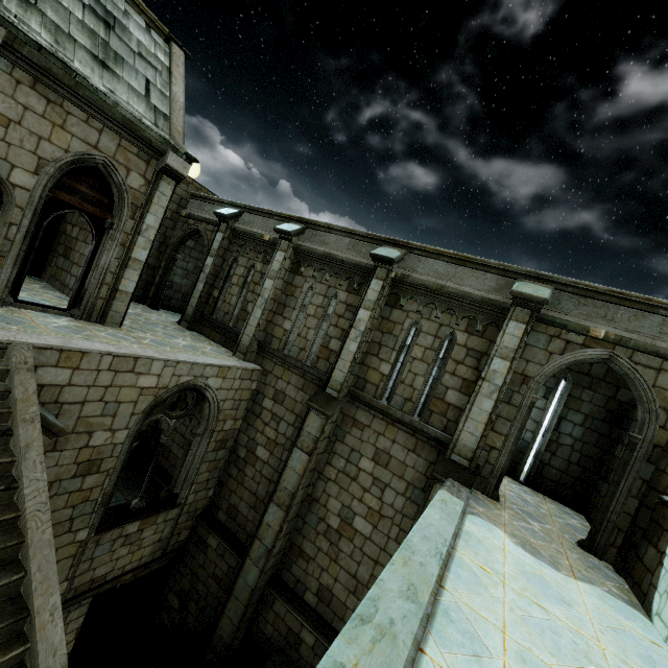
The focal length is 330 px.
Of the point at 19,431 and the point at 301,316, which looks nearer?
the point at 19,431

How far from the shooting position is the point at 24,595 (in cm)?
421

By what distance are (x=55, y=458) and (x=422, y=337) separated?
8.67m

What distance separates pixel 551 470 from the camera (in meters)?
9.78

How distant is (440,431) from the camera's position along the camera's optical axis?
333 inches

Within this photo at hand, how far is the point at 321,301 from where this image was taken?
10.7m

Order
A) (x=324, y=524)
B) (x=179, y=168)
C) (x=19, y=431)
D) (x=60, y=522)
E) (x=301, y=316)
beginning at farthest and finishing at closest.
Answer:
(x=301, y=316), (x=324, y=524), (x=179, y=168), (x=60, y=522), (x=19, y=431)

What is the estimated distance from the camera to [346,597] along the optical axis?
28.9 ft

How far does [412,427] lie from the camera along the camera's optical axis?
8672 mm

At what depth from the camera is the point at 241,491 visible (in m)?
10.8

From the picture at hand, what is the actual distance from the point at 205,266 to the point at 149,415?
6.36m

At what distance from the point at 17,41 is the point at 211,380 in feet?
25.1

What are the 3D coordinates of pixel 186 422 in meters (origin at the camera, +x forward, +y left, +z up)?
(12.45, 5.50, -3.29)

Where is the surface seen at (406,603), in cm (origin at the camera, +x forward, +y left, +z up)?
(316, -69, -255)

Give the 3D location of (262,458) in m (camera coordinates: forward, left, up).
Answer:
(10.66, 2.28, -3.98)

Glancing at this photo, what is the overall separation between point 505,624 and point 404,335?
21.2 feet

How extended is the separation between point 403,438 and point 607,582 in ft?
14.6

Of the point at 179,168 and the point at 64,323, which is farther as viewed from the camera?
the point at 179,168

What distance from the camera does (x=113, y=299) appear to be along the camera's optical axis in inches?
340

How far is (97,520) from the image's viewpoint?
802cm

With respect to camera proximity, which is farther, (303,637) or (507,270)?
(303,637)

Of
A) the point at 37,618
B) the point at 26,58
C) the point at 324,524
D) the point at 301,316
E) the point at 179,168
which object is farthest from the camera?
the point at 301,316

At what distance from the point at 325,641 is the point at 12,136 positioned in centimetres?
1315
